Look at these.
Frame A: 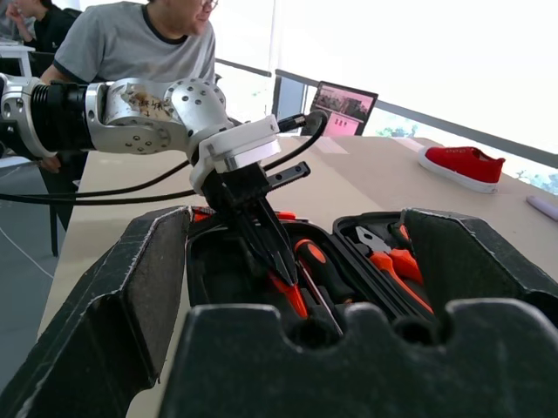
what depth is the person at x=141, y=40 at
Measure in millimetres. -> 920
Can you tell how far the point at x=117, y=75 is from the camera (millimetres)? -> 921
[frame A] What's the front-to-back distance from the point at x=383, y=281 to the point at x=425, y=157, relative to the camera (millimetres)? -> 378
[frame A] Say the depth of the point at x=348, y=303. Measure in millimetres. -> 262
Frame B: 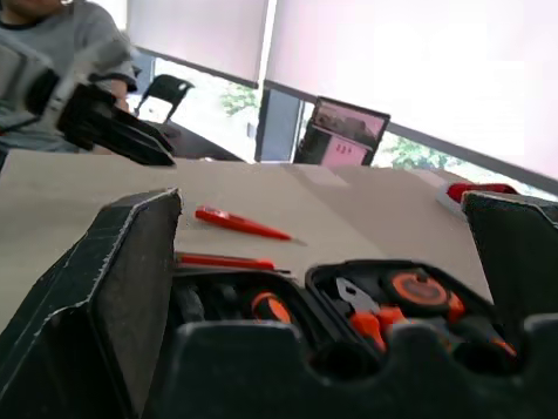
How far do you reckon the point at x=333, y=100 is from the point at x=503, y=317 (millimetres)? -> 1138
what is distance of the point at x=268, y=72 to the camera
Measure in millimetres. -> 1695
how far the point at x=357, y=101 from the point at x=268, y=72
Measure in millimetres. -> 506
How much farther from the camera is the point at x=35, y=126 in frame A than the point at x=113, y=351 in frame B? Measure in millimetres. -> 217
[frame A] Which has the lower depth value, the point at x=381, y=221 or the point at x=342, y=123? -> point at x=381, y=221
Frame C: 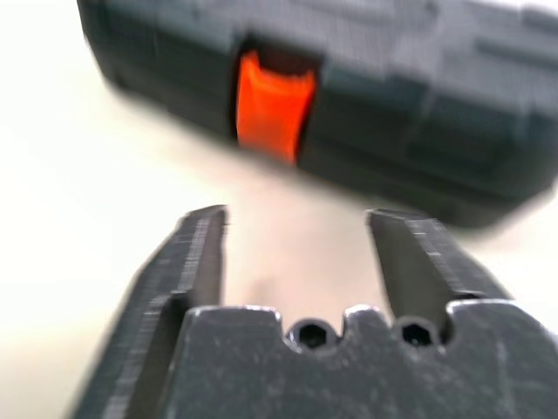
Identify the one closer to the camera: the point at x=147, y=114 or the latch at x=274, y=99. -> latch at x=274, y=99
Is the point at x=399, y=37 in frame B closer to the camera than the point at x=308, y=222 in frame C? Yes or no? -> no
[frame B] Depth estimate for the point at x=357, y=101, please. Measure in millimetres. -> 1306
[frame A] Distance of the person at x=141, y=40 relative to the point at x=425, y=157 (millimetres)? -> 782
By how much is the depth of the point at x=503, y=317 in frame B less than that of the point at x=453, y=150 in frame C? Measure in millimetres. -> 36
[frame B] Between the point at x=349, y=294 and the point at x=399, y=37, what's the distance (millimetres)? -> 985
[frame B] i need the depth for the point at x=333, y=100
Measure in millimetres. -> 1178
